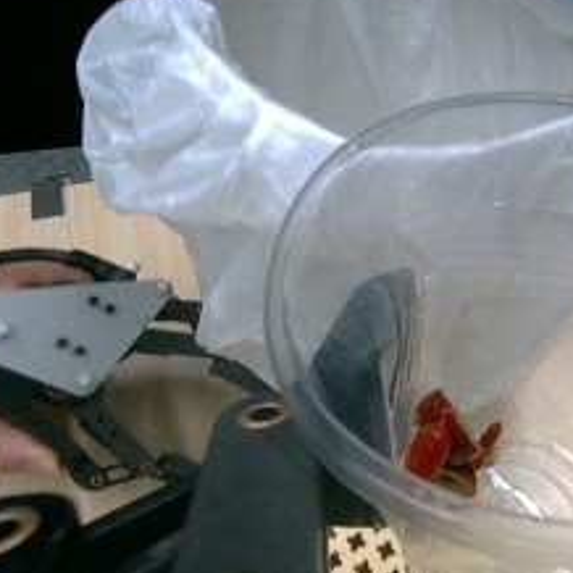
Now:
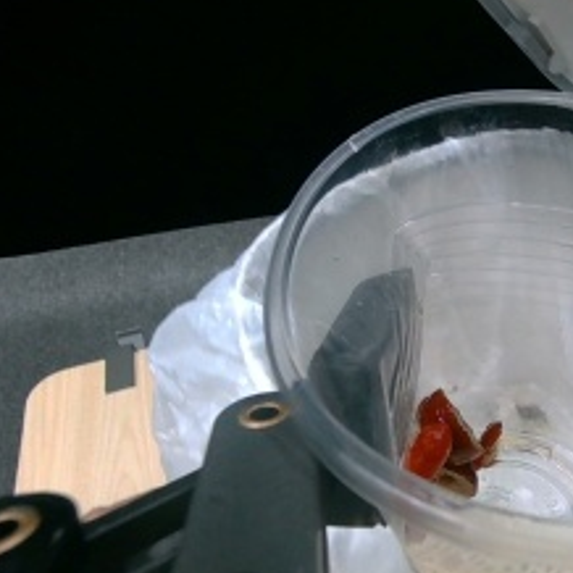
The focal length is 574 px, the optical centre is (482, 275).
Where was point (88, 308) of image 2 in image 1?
hidden
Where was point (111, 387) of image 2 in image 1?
[38, 215]
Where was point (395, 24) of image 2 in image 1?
out of view
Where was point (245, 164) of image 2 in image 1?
hidden
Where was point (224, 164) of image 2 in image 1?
hidden
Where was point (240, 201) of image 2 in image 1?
hidden
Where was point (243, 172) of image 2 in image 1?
hidden
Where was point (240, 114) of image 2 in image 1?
hidden
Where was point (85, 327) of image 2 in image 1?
hidden
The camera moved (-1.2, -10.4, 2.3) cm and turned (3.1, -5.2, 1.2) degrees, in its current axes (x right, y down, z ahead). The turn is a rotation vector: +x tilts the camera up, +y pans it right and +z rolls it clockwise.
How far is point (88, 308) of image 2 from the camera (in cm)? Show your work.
In image 1: hidden, so can't triangulate
Depth by eye ≈ 125.7 cm
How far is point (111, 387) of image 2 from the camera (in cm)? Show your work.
In image 1: (38, 215)
Lens distortion: too large to triangulate
Depth by eye ≈ 45.1 cm
